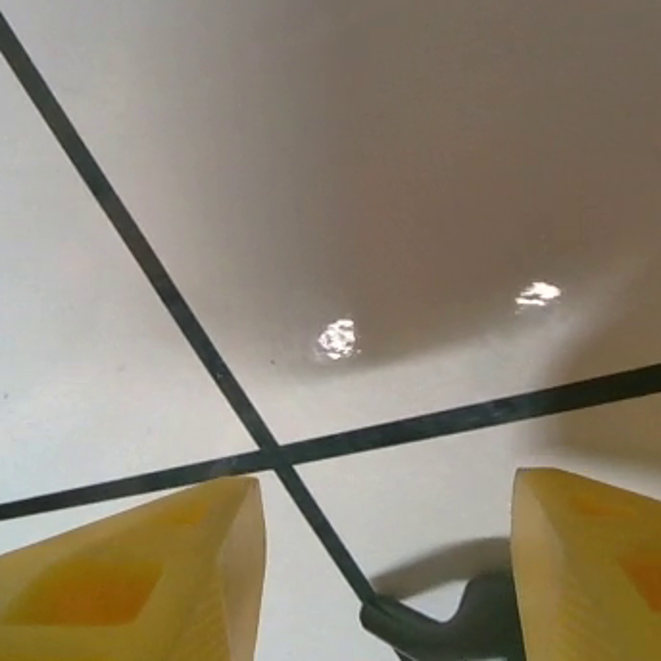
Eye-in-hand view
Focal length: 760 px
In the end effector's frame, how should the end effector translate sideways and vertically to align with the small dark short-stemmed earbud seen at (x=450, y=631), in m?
0.010 meters to the right / 0.030 meters down.
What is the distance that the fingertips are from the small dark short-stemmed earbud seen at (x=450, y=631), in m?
About 0.033 meters.
